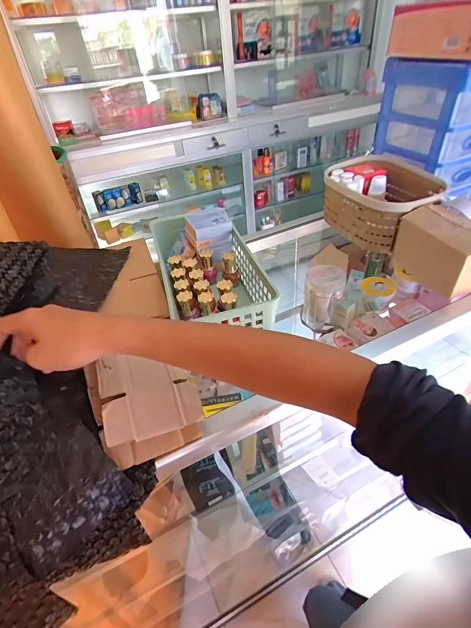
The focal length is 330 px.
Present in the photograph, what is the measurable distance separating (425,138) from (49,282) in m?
0.73

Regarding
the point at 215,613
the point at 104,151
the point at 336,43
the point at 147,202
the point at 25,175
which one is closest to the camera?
the point at 25,175

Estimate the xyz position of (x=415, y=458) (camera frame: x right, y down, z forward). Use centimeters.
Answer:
(12.7, 10.2, 23.5)

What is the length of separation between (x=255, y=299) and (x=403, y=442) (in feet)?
1.03

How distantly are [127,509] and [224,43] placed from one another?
1.99m

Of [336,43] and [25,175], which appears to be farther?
[336,43]

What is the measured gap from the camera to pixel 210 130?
5.559 feet

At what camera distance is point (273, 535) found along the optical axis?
3.191 feet

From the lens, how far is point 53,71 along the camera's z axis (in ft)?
5.10

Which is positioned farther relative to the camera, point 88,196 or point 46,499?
point 88,196

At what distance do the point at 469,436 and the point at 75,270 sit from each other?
0.49m

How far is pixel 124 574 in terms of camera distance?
2.590 ft

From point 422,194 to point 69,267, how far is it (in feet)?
2.09

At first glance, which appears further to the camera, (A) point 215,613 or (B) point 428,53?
(A) point 215,613

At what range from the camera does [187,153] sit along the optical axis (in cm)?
169.8

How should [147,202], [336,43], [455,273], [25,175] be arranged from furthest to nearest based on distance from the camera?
[336,43]
[147,202]
[25,175]
[455,273]

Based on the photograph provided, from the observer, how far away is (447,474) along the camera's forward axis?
0.732ft

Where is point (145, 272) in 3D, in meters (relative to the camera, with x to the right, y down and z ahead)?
(-0.132, -0.061, 0.484)

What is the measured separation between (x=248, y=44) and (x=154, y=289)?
1960 mm

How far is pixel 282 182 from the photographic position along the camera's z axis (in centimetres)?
200.0

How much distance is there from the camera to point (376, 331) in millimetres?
713

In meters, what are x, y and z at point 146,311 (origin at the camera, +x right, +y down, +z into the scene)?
(-0.116, -0.003, 0.433)

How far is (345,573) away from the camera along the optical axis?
1.05 meters
